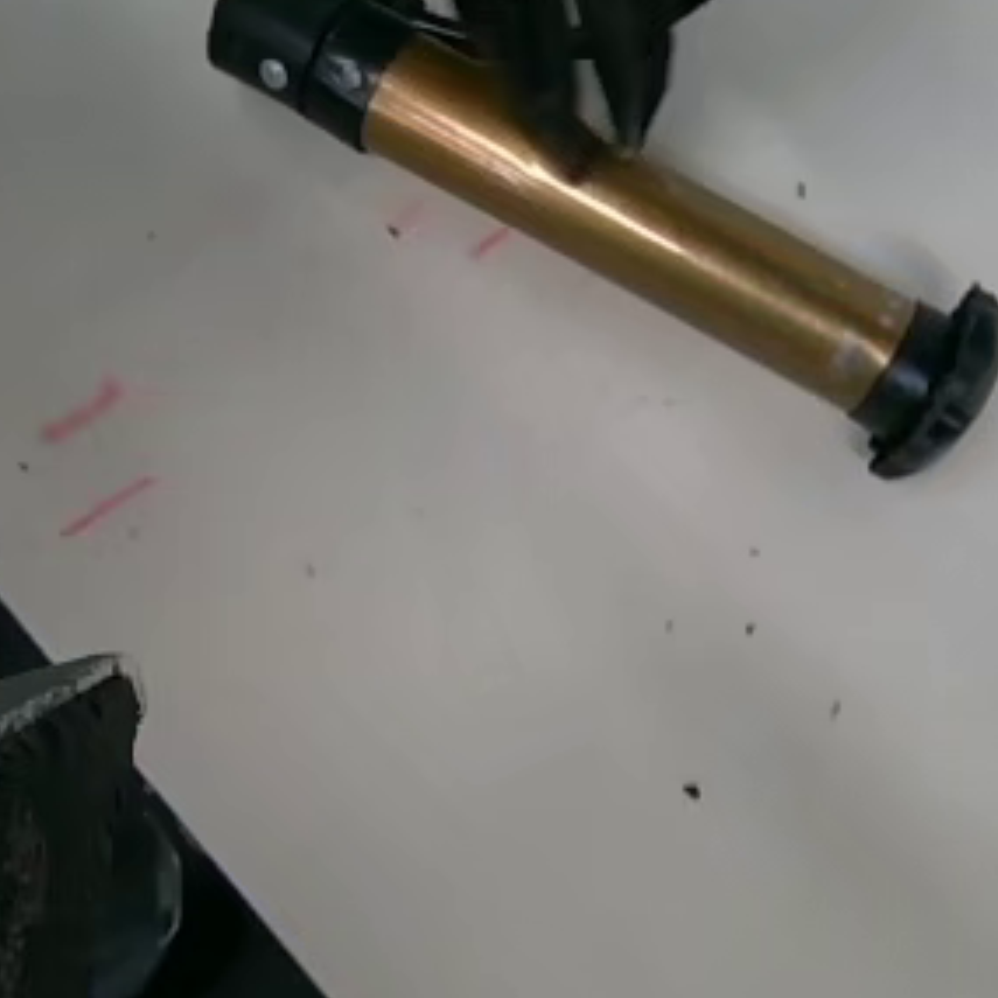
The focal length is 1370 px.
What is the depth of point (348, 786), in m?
0.270
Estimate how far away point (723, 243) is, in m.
0.280
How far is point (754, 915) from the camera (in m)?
0.270
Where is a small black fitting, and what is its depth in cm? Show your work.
Pixel: (936, 390)
Opposite edges: (879, 477), (987, 297)
Size in pixels = sqrt((987 - 879)^2 + (477 - 297)^2) = 210 px
True size ≈ 4.3 cm
Depth = focal length * true size / size in pixels = 1370 * 4.3 / 210 = 28.1 cm
